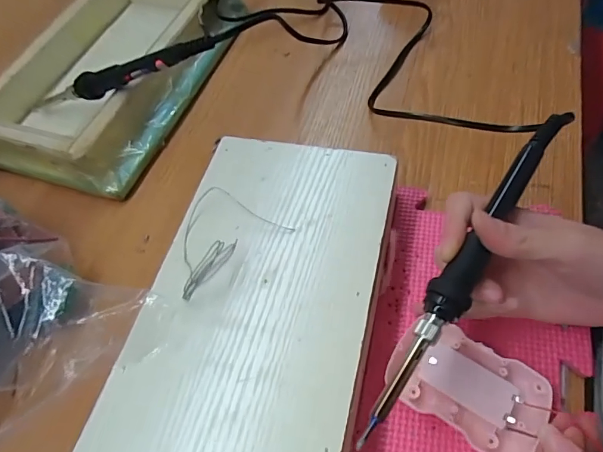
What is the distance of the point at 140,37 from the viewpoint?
494 mm

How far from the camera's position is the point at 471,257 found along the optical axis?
0.688ft

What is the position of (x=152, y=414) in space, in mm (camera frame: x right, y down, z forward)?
(-77, 99, 233)

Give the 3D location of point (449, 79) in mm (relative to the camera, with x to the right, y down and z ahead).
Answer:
(144, -142, 397)

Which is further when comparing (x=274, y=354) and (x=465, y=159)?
(x=465, y=159)

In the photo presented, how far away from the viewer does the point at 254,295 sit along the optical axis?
0.259m

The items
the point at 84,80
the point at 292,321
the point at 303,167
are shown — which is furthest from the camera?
the point at 84,80

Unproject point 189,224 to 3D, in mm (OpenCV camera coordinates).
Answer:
(-72, -1, 289)

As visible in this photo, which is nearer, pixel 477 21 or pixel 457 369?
pixel 457 369

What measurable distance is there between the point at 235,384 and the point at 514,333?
175 mm

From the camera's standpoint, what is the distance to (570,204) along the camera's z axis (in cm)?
31.0

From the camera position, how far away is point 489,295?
21.7 cm

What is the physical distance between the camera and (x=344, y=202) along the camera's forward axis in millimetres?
281

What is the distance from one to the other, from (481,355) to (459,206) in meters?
0.091

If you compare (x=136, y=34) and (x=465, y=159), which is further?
(x=136, y=34)

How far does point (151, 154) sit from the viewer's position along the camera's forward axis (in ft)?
1.275

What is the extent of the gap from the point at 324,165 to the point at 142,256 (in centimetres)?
16.0

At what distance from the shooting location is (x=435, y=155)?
13.70 inches

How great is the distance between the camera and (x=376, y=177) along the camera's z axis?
0.288m

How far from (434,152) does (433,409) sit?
20.6 cm

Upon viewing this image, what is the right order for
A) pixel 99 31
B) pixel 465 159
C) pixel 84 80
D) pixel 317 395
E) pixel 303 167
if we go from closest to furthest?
pixel 317 395, pixel 303 167, pixel 465 159, pixel 84 80, pixel 99 31

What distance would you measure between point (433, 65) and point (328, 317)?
298 mm

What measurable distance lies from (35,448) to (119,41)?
15.66 inches
